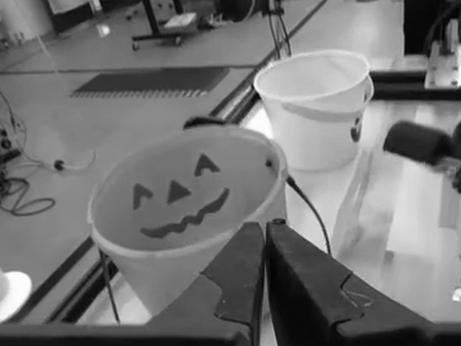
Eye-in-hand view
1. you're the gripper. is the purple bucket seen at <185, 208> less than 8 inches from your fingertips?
no
